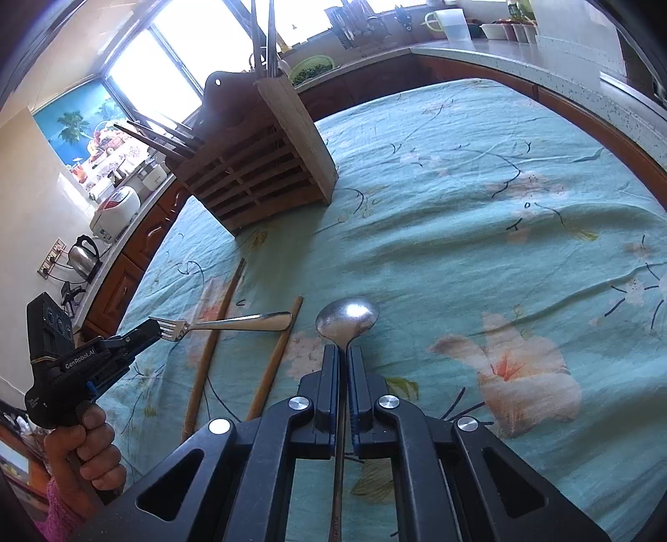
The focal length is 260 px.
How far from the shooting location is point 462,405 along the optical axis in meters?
0.098

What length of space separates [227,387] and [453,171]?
0.251 meters

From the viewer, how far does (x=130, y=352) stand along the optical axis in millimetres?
181

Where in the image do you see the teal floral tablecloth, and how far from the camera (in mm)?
(480, 234), 144 mm

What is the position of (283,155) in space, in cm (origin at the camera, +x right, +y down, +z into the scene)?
(-4.9, -11.5, 20.4)

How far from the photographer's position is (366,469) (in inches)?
3.88

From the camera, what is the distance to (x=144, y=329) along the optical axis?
0.195 meters

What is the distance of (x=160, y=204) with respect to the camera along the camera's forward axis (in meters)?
1.081

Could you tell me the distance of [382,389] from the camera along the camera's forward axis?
8.9 centimetres

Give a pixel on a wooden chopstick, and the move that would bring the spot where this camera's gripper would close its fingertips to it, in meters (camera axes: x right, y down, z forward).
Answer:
(208, 353), offset (-0.112, 0.021, 0.063)

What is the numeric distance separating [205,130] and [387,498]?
0.300 m

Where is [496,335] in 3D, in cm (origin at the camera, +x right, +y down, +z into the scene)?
(7.8, 2.5, 10.7)

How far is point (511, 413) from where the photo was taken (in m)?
0.083

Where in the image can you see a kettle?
(86, 259)

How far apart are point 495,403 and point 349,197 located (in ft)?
0.674

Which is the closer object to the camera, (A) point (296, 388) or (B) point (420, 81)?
(A) point (296, 388)

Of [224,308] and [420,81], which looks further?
[420,81]

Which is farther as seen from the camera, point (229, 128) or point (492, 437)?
point (229, 128)

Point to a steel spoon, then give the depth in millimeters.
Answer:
(348,317), 138 millimeters

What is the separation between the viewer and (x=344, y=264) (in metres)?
0.182

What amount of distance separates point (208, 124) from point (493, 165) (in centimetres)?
26.1
